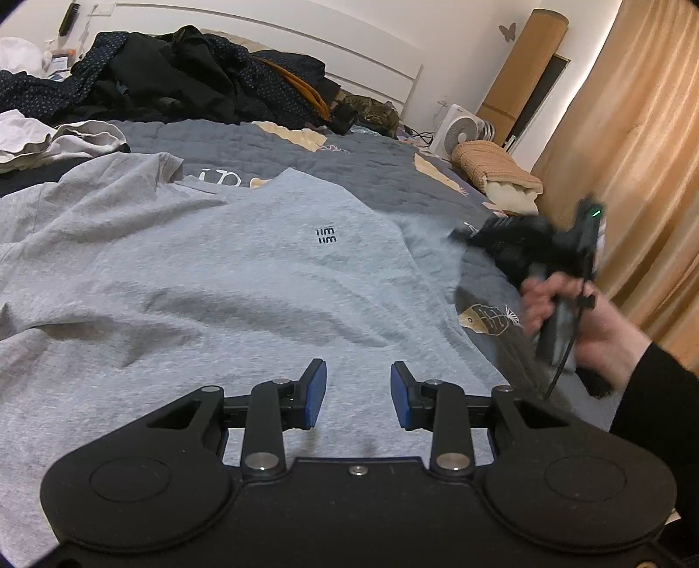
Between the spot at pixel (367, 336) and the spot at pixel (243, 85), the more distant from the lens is the spot at pixel (243, 85).
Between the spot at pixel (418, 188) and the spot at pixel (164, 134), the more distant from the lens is the spot at pixel (418, 188).
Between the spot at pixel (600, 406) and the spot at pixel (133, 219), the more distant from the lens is the spot at pixel (600, 406).
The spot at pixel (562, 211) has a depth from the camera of 139.9 centimeters.
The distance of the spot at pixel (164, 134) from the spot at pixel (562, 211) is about 167.9 centimeters.
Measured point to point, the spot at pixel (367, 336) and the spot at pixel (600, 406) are 39.9 centimeters apart.
